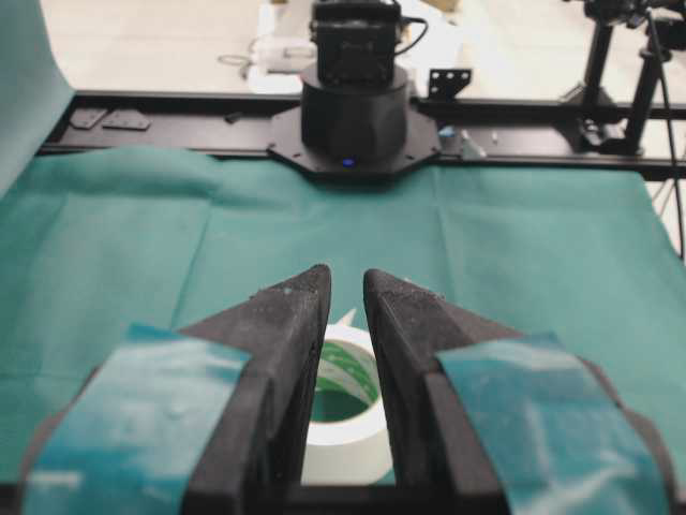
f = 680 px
1. please estimate depth for the spot at <542, 293>
Use meters. Tell me briefly.
The spot at <542, 293> appears at a camera distance of 0.61 m.
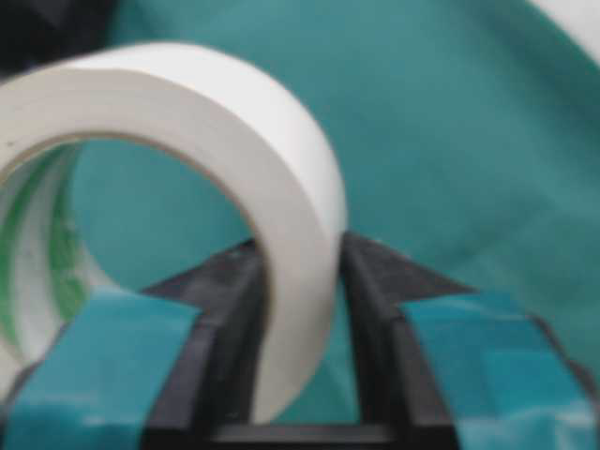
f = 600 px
2. please estimate depth for the spot at <388, 63>
Use meters. Tell me briefly.
The spot at <388, 63> appears at a camera distance of 0.45 m.
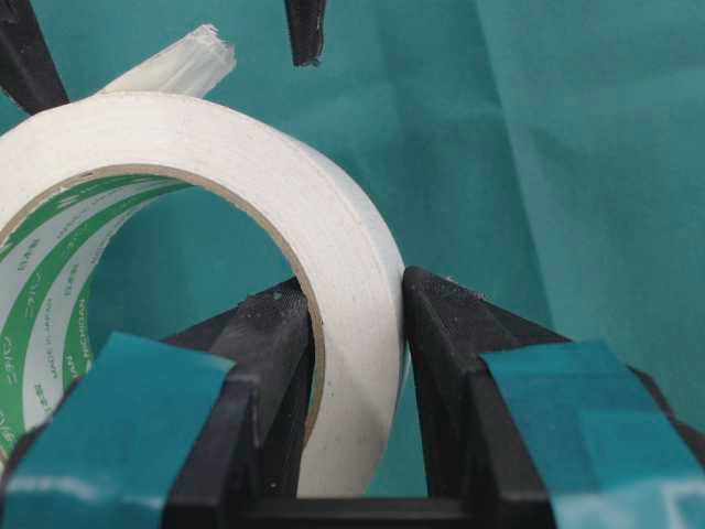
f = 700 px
3. please estimate depth for the spot at <619, 150>
Use meters. Tell me briefly.
The spot at <619, 150> appears at a camera distance of 0.32 m.
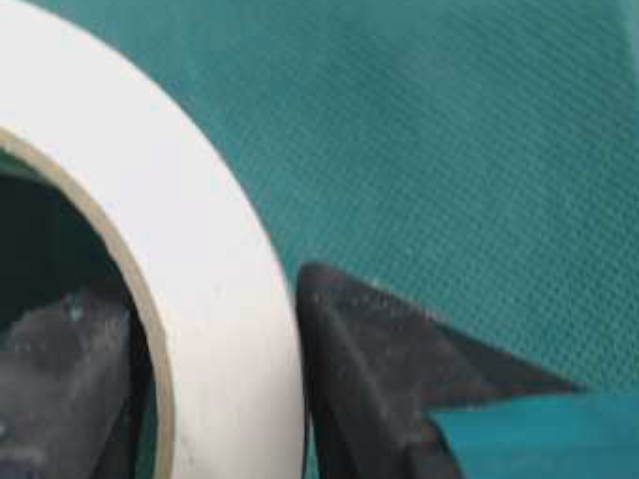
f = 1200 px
4. please estimate depth for the spot at <517, 168>
Use meters. Tell me briefly.
The spot at <517, 168> appears at a camera distance of 0.18 m.
